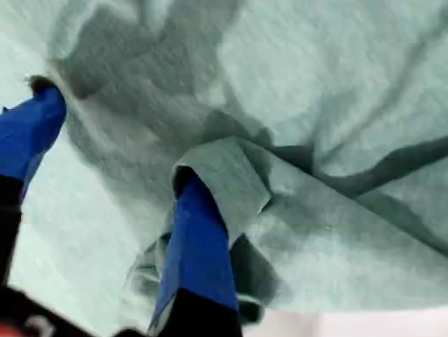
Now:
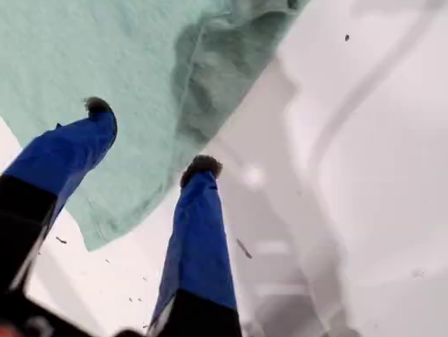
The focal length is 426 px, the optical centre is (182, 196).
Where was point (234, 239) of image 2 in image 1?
out of view
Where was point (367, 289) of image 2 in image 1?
out of view
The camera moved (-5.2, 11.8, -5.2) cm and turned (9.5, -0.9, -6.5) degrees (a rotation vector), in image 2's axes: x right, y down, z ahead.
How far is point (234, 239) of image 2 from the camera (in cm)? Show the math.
In image 1: out of view, so can't triangulate
Estimated depth ~ 30.0 cm
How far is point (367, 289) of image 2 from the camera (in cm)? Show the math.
In image 1: out of view, so can't triangulate
Estimated depth ~ 26.8 cm
